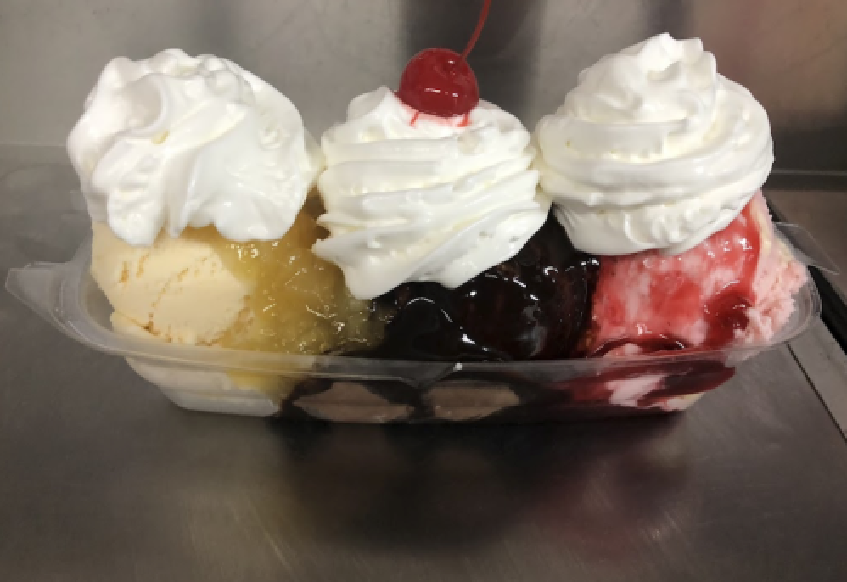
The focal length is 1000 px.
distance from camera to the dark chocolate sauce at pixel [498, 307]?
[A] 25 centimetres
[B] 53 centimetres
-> A
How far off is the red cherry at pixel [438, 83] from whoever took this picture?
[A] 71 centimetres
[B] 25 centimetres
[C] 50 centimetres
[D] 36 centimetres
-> B
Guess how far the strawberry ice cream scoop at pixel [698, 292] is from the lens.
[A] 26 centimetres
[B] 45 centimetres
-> A
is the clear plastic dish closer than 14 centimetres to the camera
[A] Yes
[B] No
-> B
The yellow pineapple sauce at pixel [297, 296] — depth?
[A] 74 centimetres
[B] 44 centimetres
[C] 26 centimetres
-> C
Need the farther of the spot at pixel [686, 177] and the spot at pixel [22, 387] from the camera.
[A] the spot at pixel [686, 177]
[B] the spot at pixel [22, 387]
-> B
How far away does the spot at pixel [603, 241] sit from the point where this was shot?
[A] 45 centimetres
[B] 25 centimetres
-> B
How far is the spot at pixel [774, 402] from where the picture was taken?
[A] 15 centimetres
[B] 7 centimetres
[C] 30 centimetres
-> C
